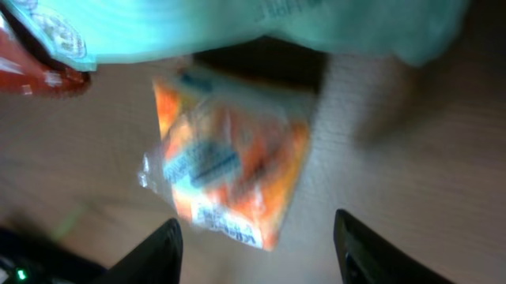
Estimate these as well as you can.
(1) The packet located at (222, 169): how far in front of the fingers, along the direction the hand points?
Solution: 0.2 in
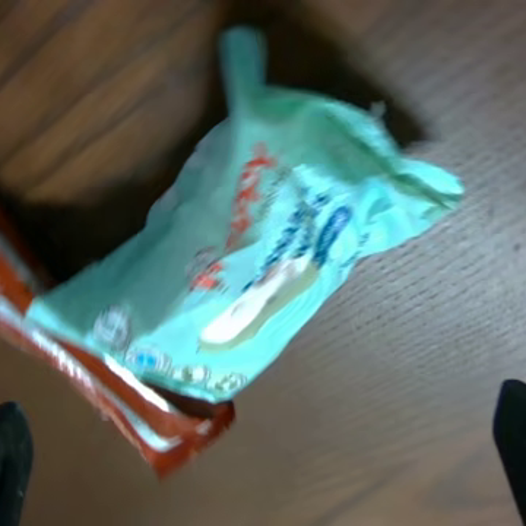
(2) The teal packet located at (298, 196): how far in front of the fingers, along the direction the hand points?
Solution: 1.5 in
